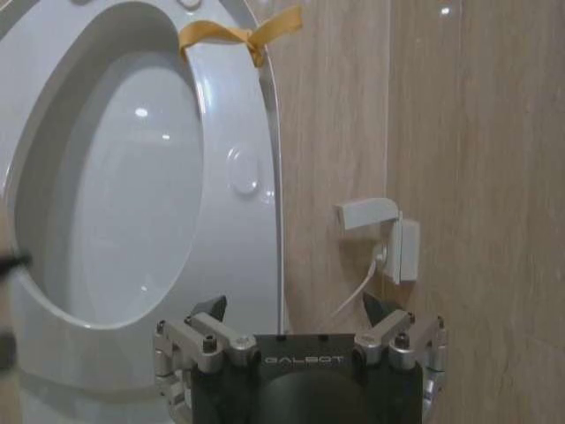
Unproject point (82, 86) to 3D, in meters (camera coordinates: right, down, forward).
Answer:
(-0.257, -0.121, 0.354)

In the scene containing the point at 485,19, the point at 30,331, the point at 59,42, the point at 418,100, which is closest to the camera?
the point at 30,331

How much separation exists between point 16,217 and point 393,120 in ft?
2.23

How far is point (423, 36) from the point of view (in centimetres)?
61.0

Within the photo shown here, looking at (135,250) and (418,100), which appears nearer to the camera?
(135,250)

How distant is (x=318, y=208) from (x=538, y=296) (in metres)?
0.41

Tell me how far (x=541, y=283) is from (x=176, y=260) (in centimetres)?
45.6

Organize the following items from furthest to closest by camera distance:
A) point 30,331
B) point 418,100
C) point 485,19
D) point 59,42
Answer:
point 418,100
point 485,19
point 59,42
point 30,331

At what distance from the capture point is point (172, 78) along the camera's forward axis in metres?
0.39

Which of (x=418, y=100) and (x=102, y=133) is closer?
(x=102, y=133)

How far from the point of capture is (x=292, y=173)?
2.177ft

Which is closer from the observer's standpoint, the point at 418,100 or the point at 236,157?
the point at 236,157

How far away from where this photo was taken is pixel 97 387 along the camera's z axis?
279 mm

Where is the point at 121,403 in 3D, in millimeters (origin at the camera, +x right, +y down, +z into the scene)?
(-174, 149, 294)

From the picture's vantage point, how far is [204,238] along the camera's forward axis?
0.29 meters

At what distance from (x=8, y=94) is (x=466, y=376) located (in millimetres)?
708

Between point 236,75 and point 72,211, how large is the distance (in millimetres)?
237

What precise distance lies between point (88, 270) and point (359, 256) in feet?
1.75

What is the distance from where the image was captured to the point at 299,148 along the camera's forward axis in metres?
0.67

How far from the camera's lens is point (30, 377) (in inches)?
10.95

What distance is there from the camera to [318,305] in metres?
0.68

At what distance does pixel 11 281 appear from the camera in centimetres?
28.4

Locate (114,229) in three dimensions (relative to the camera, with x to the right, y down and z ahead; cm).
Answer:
(-21.8, 1.4, 35.6)
